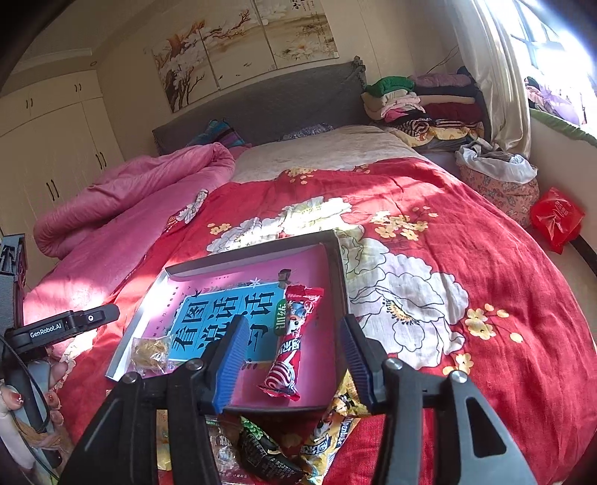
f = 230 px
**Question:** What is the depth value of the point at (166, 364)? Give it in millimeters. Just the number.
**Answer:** 221

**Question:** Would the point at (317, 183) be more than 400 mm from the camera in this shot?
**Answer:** yes

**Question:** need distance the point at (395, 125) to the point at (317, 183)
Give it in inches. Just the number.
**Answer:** 46

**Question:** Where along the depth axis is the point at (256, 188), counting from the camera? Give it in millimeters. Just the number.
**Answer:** 659

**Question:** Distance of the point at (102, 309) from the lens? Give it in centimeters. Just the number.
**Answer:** 16

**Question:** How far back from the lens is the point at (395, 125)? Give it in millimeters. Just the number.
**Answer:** 1228

